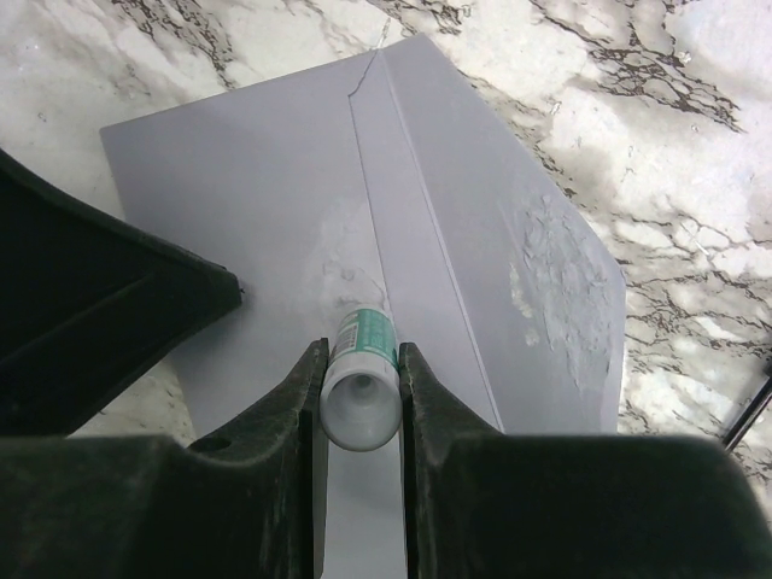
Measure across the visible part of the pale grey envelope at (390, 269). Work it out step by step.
Real span ≈ 14.4 cm
Edge pixels: (227, 318), (580, 214)
Span in the image = √((580 - 227)² + (318 - 214)²) = 368 px
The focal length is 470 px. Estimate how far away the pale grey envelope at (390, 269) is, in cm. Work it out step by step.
Depth = focal length · real span / span in the image = 470 · 14.4 / 368 = 18.4 cm
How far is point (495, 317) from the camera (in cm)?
18.5
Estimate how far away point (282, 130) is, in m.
0.181
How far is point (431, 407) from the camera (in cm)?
9.3
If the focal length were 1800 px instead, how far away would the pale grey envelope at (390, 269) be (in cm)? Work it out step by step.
Depth = focal length · real span / span in the image = 1800 · 14.4 / 368 = 70.4 cm
